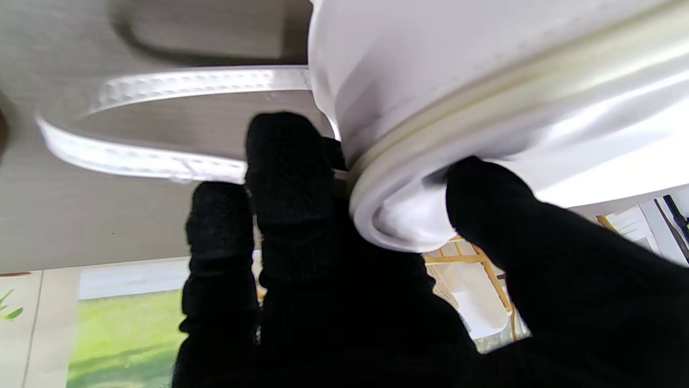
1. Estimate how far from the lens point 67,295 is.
38.7 cm.
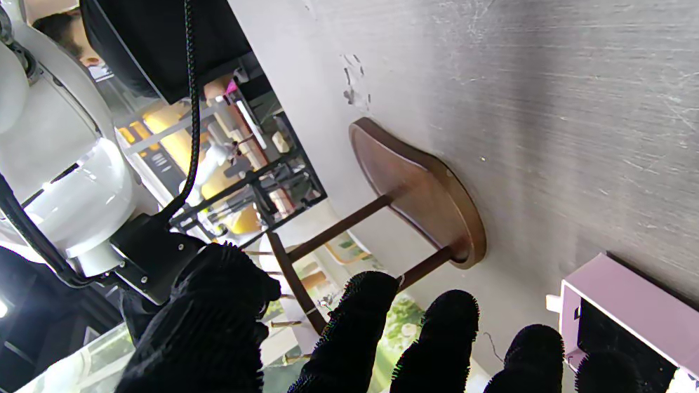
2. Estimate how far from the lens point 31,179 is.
20.1 cm.
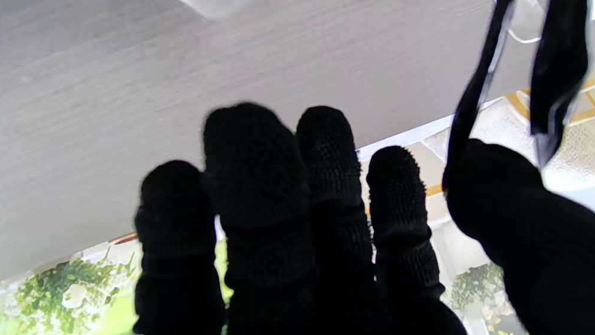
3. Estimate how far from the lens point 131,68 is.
16.1 cm.
